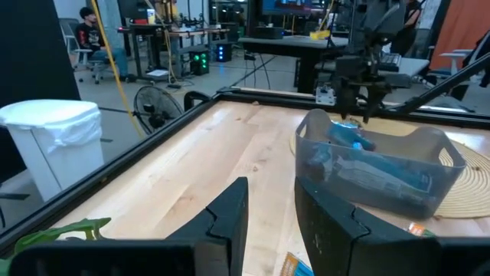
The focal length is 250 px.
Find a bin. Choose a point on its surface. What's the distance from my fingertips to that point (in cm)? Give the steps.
Where the fingertips would meet: pixel (269, 183), depth ≈ 11.0 cm
Bin: pixel (53, 126), depth ≈ 123.3 cm
Ahead = object depth - fingertip depth = 123.3 - 11.0 = 112.3 cm
Right of the fingertips ≈ -98.1 cm
Down from the fingertips ≈ -8.9 cm
Straight-line distance = √(ahead² + right² + down²) = √(112.3² + (-98.1)² + (-8.9)²) = 149.4 cm
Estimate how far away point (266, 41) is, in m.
1.17
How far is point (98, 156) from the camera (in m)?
1.50
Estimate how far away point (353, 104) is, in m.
0.66
